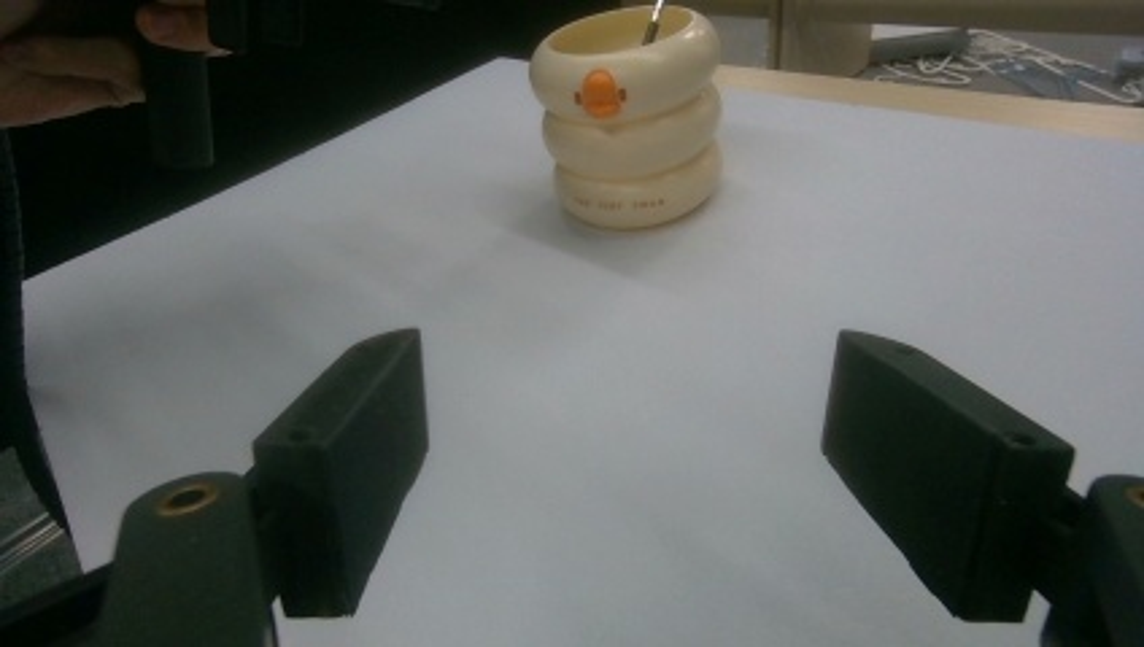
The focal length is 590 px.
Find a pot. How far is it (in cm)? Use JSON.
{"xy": [630, 114], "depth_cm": 29.0}
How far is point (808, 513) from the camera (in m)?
0.196
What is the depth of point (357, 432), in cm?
7.1
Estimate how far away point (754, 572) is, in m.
0.184
